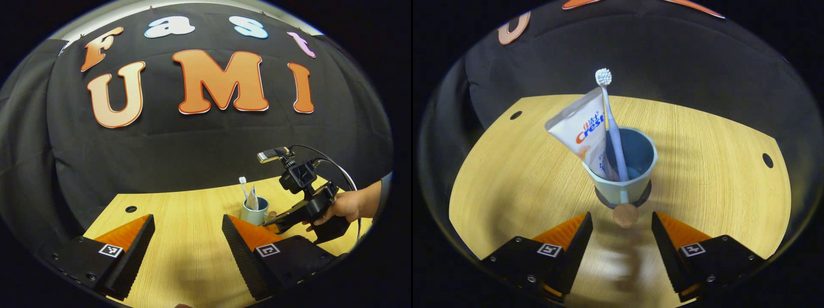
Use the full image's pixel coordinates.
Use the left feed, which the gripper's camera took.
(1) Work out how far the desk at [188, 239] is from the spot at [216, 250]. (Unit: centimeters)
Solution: 10 cm
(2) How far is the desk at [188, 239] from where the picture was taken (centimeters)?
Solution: 37 cm
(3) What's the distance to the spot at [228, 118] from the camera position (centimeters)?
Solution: 55 cm
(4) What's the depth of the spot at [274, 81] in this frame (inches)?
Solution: 20 in
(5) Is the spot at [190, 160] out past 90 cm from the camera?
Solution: No
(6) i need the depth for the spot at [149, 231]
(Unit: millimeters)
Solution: 112 mm
